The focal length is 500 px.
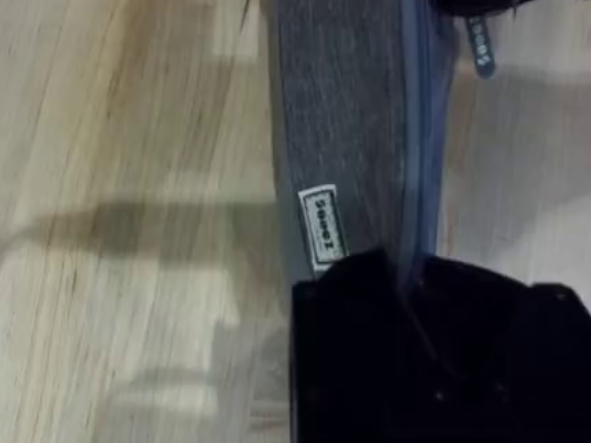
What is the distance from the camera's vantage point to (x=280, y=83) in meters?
0.248

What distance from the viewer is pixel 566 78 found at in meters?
0.298

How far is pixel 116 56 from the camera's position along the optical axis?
0.264 m

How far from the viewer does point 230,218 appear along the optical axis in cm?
26.4

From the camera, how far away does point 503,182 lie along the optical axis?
0.287m

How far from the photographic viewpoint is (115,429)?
0.247 meters

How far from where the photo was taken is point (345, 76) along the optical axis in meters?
0.219

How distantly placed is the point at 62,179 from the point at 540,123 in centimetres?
26.4

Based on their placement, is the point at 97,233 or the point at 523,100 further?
the point at 523,100

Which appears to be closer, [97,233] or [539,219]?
[97,233]

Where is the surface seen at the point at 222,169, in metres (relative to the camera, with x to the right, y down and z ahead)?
(-0.039, -0.027, 0.266)

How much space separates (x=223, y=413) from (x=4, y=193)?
0.515ft

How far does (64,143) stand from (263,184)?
0.105 meters

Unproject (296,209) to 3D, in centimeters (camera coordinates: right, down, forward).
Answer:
(0.1, -0.6, 23.8)

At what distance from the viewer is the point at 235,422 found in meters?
0.255

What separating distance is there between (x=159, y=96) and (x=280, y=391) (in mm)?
167

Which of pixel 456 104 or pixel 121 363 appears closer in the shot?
pixel 121 363

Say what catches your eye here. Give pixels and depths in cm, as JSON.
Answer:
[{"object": "fabric", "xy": [346, 107], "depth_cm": 22.0}]
